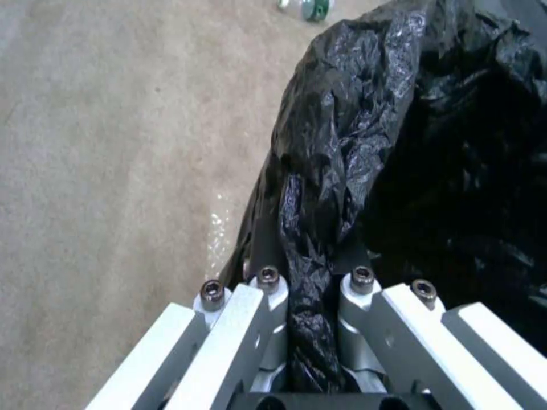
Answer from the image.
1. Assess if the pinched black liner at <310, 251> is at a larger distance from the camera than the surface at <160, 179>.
No.
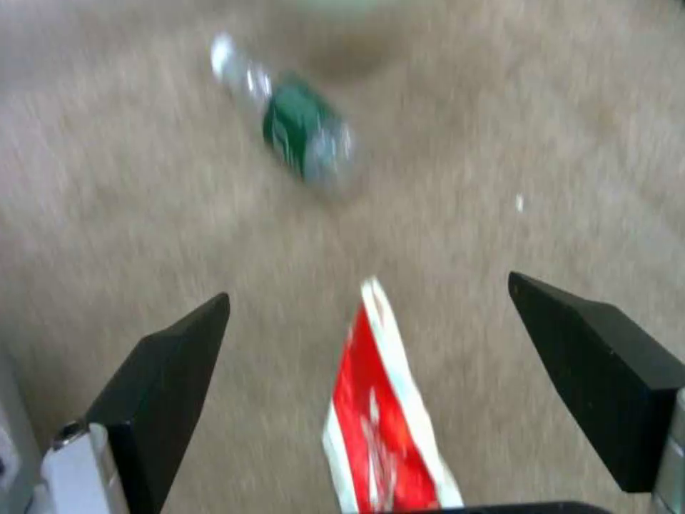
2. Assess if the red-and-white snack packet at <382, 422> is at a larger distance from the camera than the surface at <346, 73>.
No.
